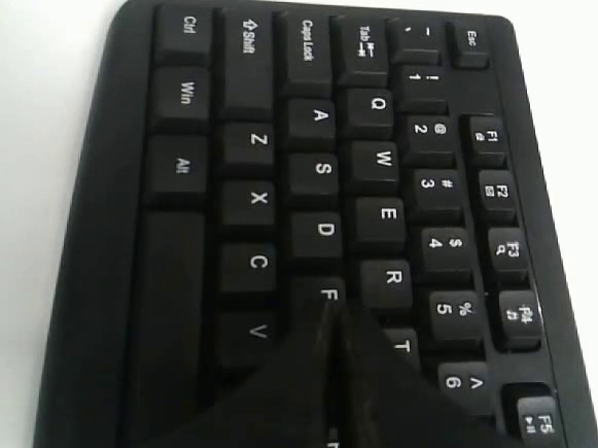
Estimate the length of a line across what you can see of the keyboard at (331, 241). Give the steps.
True span: about 14.1 cm
Edge pixels: (66, 241), (556, 241)
Span in the image = 556 - 66 = 490 px
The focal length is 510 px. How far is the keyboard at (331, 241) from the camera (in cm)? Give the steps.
Distance = focal length * true span / span in the image = 510 * 14.1 / 490 = 14.7 cm
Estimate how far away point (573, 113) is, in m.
0.198
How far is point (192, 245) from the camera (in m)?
0.137
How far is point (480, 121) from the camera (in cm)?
16.4
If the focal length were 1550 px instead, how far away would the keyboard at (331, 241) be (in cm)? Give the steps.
Distance = focal length * true span / span in the image = 1550 * 14.1 / 490 = 44.6 cm
